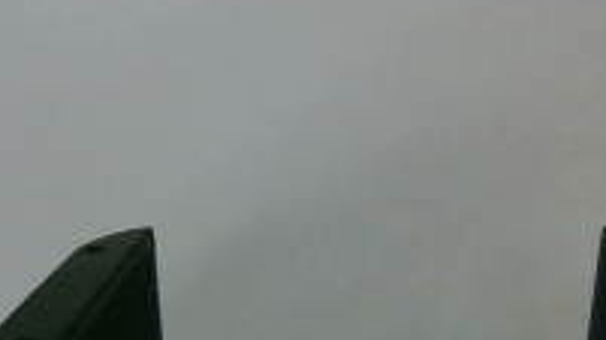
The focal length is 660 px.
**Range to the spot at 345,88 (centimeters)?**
The camera is 19.3 centimeters from the spot at 345,88.

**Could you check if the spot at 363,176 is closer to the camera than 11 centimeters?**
No.

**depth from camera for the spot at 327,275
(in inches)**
6.2 inches.

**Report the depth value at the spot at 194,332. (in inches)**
Maybe 6.2 inches.

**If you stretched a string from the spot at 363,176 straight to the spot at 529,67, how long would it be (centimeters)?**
It comes to 5.7 centimeters.

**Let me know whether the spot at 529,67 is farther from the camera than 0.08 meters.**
Yes.

